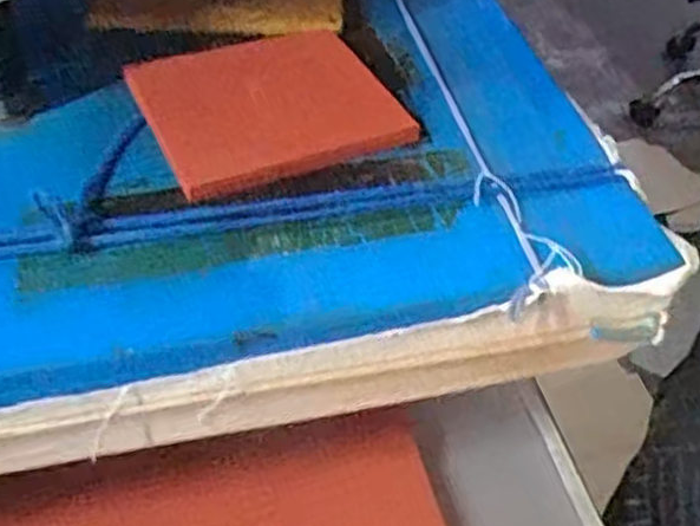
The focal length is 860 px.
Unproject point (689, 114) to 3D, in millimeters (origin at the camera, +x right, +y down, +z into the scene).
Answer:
(846, -371, 2124)

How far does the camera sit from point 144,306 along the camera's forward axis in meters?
0.265

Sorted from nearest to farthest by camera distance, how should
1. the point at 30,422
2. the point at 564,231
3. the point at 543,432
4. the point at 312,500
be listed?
the point at 30,422 < the point at 564,231 < the point at 312,500 < the point at 543,432

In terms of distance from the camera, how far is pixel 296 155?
309 millimetres

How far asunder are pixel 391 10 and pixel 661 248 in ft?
0.565

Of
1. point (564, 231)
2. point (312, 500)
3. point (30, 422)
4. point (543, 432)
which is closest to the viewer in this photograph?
point (30, 422)

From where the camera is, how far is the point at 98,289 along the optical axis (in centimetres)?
27.0

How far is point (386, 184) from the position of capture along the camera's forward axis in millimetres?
306

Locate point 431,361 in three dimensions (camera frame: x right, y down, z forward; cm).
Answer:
(2.7, 3.3, 29.2)

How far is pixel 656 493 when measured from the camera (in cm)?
38.0

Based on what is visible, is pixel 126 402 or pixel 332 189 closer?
pixel 126 402

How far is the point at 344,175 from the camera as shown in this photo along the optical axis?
31.3 centimetres

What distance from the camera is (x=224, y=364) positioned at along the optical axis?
0.268 metres

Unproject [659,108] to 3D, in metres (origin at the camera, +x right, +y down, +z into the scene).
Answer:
(0.774, -0.387, 2.134)

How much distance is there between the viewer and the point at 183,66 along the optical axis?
1.109 ft

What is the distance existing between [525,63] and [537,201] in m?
0.096

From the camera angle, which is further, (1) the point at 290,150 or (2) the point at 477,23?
(2) the point at 477,23

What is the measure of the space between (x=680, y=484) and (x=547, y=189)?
14.3cm

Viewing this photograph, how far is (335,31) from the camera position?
1.216 ft

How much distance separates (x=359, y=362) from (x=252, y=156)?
0.273 ft

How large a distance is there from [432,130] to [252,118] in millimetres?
70

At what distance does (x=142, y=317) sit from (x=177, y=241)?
0.033 meters

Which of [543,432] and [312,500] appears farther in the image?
[543,432]
